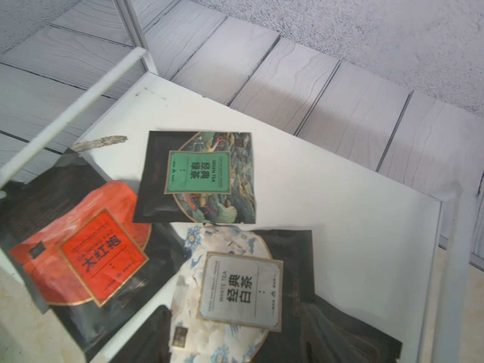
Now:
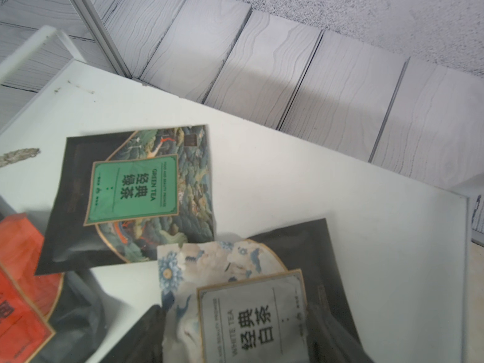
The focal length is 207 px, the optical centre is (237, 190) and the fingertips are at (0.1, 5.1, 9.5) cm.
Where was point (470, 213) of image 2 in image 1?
[441, 215]
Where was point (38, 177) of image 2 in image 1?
[127, 157]
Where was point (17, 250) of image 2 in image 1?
[120, 203]
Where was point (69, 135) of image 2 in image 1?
[150, 129]
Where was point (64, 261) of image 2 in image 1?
[151, 216]
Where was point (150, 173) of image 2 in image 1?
[211, 163]
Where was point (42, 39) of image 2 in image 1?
[136, 58]
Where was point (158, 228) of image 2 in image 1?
[217, 201]
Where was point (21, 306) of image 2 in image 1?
[125, 240]
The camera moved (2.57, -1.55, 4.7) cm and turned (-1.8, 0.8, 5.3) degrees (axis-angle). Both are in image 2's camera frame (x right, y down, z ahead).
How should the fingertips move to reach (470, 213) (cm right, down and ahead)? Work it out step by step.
In image 1: (441, 215)
Lens distortion: small
Without the rotation = (441, 215) rotated by (1.8, -0.8, -5.3) degrees = (436, 190)
Parallax in x = 436 - 470 = -34 px
Pixels from centre = 436 - 237 = 199 px
Depth = (focal length * move right - pixels from centre * move ahead) / parallax = (207 * 2.57 - 199 * 4.7) / (-34) = (531.99 - 935.3) / (-34) = -403.31 / (-34) = 11.9 cm
Right of the camera ~ 13.5 cm
Down from the camera ~ 1.2 cm
From the fingertips = (right, down, depth) - fingertips = (13.5, 1.2, 11.9) - (0.1, 5.1, 9.5) = (13.4, -3.9, 2.4) cm
Between the fingers? no
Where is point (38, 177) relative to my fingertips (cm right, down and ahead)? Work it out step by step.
In image 1: (127, 157)
Lens distortion: small
Without the rotation = (127, 157) rotated by (1.8, -0.8, -5.3) degrees = (120, 161)
Parallax in x = 120 - 38 = 82 px
Pixels from centre = 120 - 237 = -117 px
Depth = (focal length * move right - pixels from centre * move ahead) / parallax = (207 * 2.57 - (-117) * 4.7) / 82 = (531.99 - (-549.9)) / 82 = 1081.89 / 82 = 13.2 cm
Right of the camera = (x - centre x) * depth / focal length = (38 - 237) * 13.2 / 207 = -12.7 cm
Down from the camera = (y - centre y) * depth / focal length = (177 - 190) * 13.2 / 207 = -0.8 cm
From the fingertips = (right, down, depth) - fingertips = (-12.7, -0.8, 13.2) - (0.1, 5.1, 9.5) = (-12.8, -5.9, 3.7) cm
Between the fingers? no
